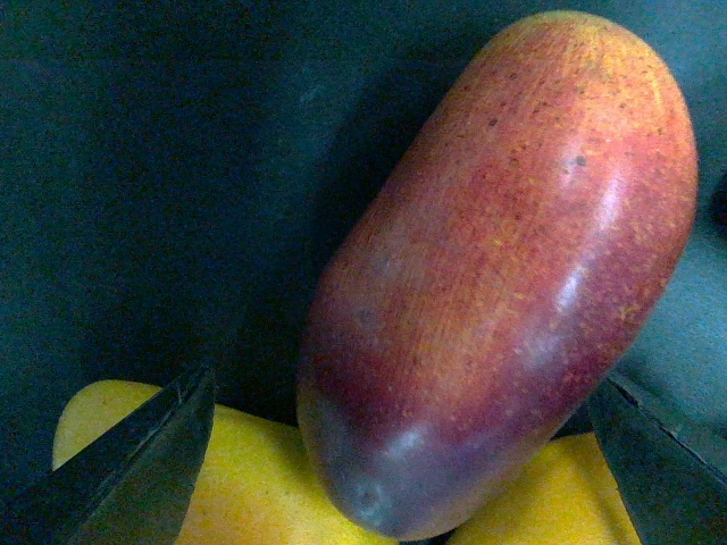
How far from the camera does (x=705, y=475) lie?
0.07 m

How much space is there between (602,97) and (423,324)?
45 millimetres

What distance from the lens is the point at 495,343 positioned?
0.234 ft

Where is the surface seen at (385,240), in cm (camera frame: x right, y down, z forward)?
(0.4, -0.7, 7.9)

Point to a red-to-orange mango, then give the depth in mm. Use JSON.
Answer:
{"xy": [500, 273], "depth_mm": 70}

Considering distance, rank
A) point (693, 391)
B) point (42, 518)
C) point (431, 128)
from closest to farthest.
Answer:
point (42, 518), point (431, 128), point (693, 391)

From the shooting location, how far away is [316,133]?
4.93 inches

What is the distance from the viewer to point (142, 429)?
76 mm

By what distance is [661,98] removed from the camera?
72 millimetres

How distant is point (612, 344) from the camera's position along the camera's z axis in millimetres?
75

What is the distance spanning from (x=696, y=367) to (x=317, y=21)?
132 millimetres

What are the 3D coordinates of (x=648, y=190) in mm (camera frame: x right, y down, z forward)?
(44, -14, 70)

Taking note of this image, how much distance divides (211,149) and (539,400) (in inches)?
4.42

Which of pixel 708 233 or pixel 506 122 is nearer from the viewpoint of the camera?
pixel 506 122

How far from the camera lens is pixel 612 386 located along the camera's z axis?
0.297 feet

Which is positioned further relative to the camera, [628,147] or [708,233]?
[708,233]

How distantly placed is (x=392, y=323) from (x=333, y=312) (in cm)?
1.4

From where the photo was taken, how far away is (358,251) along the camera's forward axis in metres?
0.08
